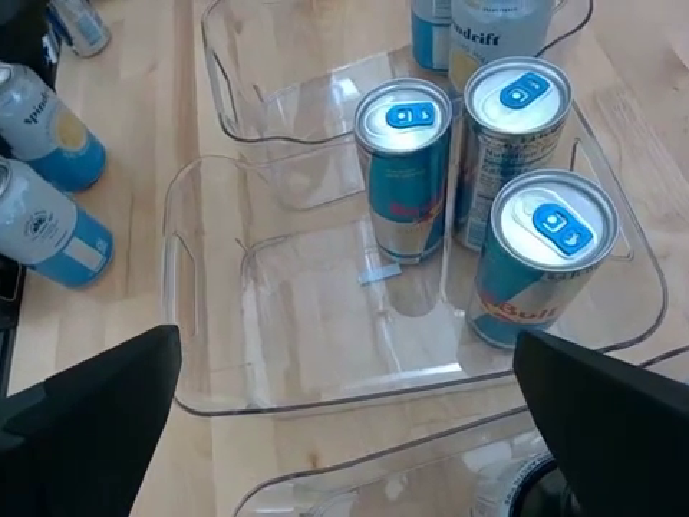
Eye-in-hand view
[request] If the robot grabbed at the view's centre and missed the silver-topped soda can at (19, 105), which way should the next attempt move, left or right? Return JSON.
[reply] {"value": "left"}
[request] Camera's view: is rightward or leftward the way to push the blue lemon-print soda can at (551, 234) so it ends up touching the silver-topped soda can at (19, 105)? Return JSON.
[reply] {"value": "leftward"}
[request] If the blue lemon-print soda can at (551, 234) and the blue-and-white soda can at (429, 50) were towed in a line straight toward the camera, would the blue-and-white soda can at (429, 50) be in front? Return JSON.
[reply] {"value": "no"}
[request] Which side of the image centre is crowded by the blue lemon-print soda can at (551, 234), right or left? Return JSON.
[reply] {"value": "right"}
